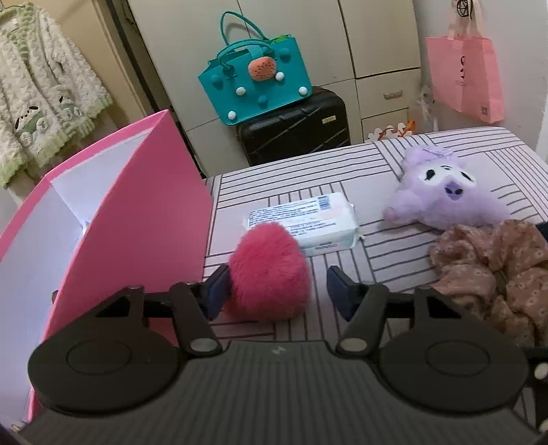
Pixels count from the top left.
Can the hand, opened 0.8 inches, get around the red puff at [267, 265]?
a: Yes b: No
b
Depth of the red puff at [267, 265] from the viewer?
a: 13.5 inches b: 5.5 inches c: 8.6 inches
b
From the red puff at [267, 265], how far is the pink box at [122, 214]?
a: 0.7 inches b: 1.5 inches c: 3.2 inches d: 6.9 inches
c
